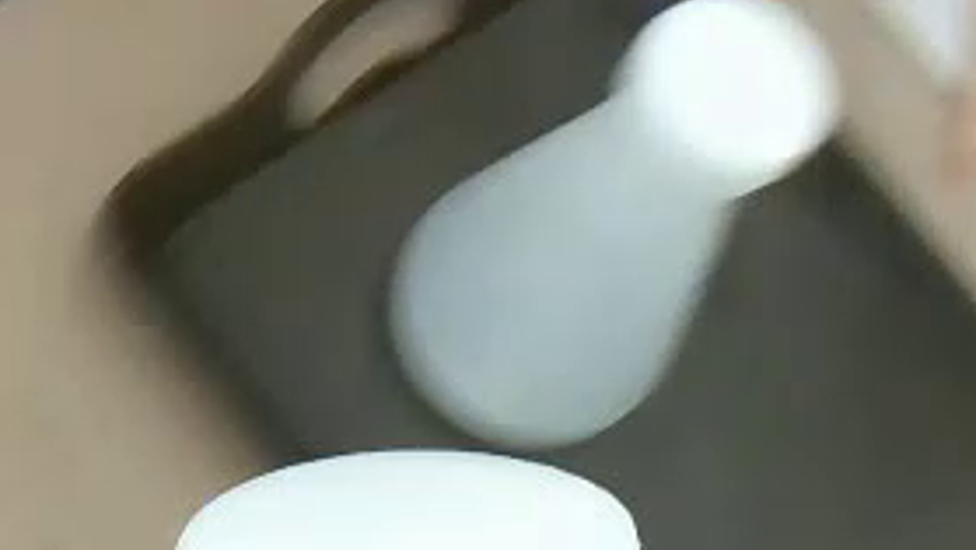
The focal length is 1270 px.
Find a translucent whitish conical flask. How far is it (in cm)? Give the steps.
Location: (554, 275)
Edge pixels: (550, 134), (694, 306)
Span in pixels = √((694 − 550)² + (306 − 134)²) = 224 px
True span ≈ 7.1 cm
Distance from the camera = focal length × true span / span in pixels = 1270 × 7.1 / 224 = 40.3 cm
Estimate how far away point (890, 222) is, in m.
0.517
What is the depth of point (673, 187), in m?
0.332
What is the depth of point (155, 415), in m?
0.438
